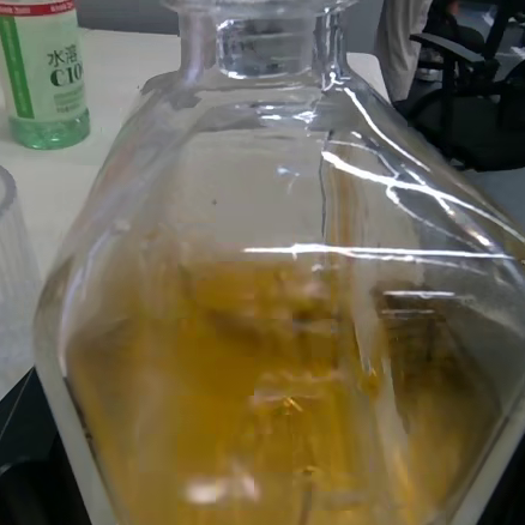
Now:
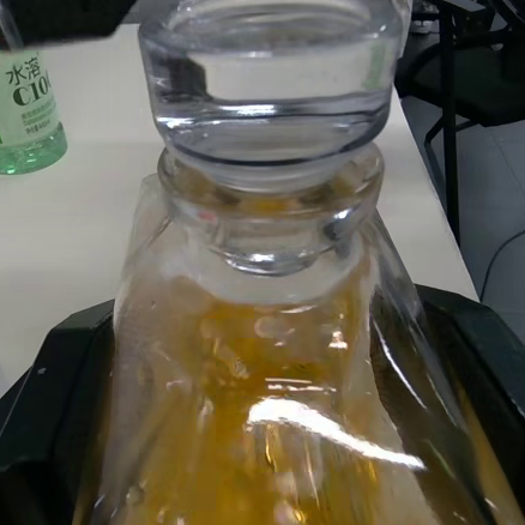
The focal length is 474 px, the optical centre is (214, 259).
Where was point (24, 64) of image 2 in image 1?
[64, 49]
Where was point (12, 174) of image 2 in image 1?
[37, 149]
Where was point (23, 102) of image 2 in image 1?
[58, 83]
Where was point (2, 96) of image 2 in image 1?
[41, 75]
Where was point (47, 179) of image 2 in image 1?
[69, 156]
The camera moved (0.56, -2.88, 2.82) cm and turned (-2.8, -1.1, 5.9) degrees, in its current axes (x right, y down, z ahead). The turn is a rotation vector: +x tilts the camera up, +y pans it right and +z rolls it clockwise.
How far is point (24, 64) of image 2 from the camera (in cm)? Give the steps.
Match in image 1: (64, 49)
Lens distortion: small
Without the rotation = (64, 49) rotated by (2.8, 1.1, -5.9) degrees = (48, 39)
Parallax in y = 39 - 64 = -25 px
Pixels from centre = 39 - 259 = -220 px
Depth = (focal length * move down - pixels from centre * move ahead) / parallax = (474 * (-2.88) - (-220) * 2.82) / (-25) = (-1365.12 - (-620.4)) / (-25) = -744.72 / (-25) = 29.8 cm
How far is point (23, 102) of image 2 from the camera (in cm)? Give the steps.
Match in image 1: (58, 83)
Lens distortion: small
Without the rotation = (58, 83) rotated by (2.8, 1.1, -5.9) degrees = (47, 74)
Parallax in y = 74 - 102 = -28 px
Pixels from centre = 74 - 259 = -185 px
Depth = (focal length * move down - pixels from centre * move ahead) / parallax = (474 * (-2.88) - (-185) * 2.82) / (-28) = (-1365.12 - (-521.7)) / (-28) = -843.42 / (-28) = 30.1 cm
